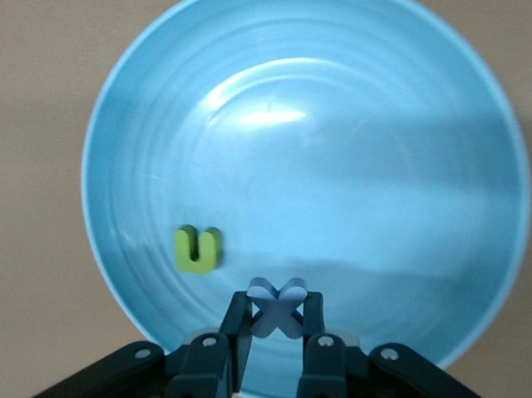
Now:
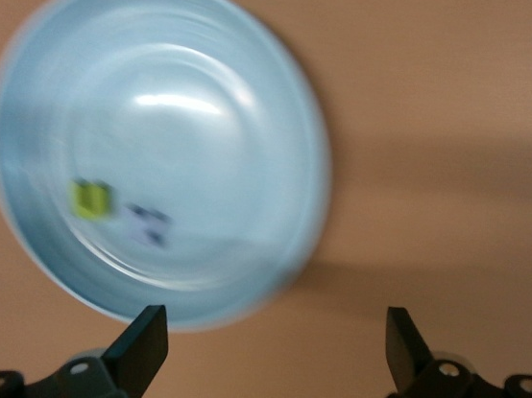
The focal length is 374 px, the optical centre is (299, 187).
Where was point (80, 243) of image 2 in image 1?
[185, 301]
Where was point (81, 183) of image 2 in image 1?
[185, 230]
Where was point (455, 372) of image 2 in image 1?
on the gripper
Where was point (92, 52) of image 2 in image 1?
[208, 70]
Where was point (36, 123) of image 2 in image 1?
[134, 159]
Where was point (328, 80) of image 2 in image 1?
[516, 100]
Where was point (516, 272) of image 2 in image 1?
out of view
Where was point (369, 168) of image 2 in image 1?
out of view
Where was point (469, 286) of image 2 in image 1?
out of view
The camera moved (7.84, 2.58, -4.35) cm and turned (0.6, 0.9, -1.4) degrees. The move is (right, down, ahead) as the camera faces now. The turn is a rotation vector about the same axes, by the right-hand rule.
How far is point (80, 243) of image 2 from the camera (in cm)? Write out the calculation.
Same point in image 1: (185, 301)
Lens distortion: small
With the camera's turn undone = (185, 301) rotated by (-0.6, -0.9, 1.4) degrees = (175, 303)
Disparity in x = 175 - 80 = 95 px
Pixels from centre = 175 - 299 = -124 px
Depth = (focal length * move right - pixels from centre * move ahead) / disparity = (374 * 7.84 - (-124) * (-4.35)) / 95 = (2932.16 - 539.4) / 95 = 2392.76 / 95 = 25.2 cm
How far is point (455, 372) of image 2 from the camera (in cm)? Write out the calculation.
Same point in image 1: it moves with the camera, so can't triangulate
Depth by eye ~ 10.2 cm
